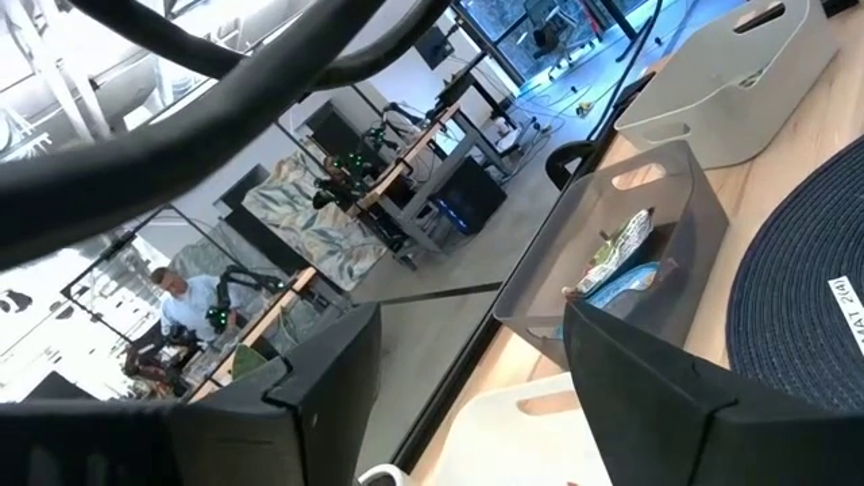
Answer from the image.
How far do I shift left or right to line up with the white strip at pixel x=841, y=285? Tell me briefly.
Probably 10 inches right.
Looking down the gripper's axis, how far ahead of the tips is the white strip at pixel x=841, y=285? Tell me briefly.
Close to 6 inches.
